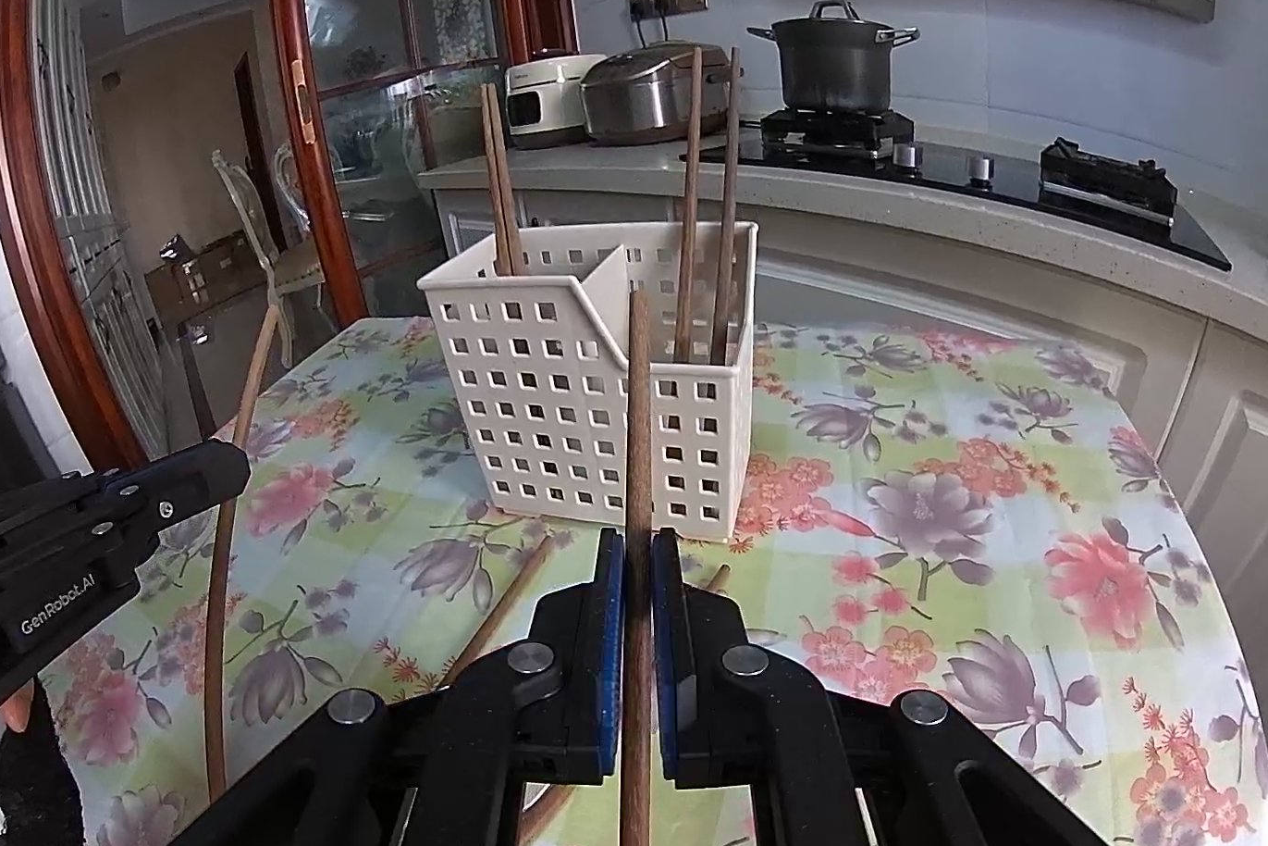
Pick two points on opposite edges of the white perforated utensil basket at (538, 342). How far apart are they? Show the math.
Actual span ≈ 16.0 cm
Edge pixels: (579, 518), (588, 225)
Span in pixels = √((588 - 579)² + (518 - 225)²) = 293 px
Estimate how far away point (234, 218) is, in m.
4.51
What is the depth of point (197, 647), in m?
0.24
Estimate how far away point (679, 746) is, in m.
0.07
